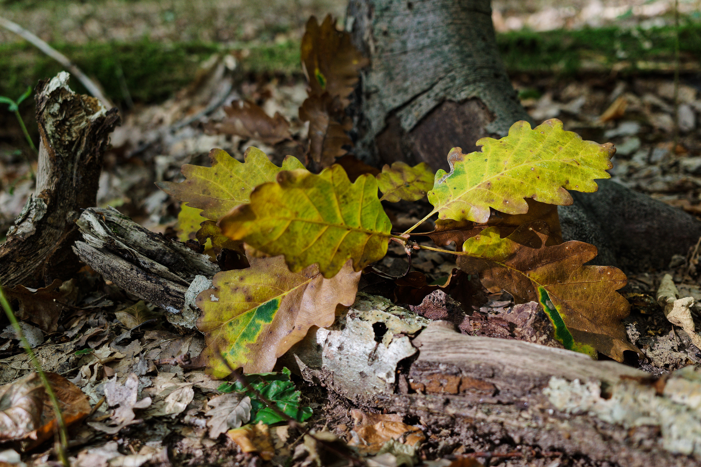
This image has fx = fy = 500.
By my estimate, the pale dried leaf at (x=122, y=404) is 25.6 cm from the camera.
The estimated width of the pale dried leaf at (x=122, y=404) is 2.3 cm.
The dry brown leaf at (x=330, y=59) is roughly 4.5 cm across.
The leaf stem at (x=441, y=250) is approximately 0.2 cm in width.
The weathered log at (x=140, y=257) is roughly 3.8 cm across.
distance from the leaf stem at (x=441, y=250) to the pale dried leaf at (x=122, y=404) is roughly 18.3 cm
The actual distance between the dry brown leaf at (x=330, y=59) and the weathered log at (x=140, y=257) is close to 21.0 cm.
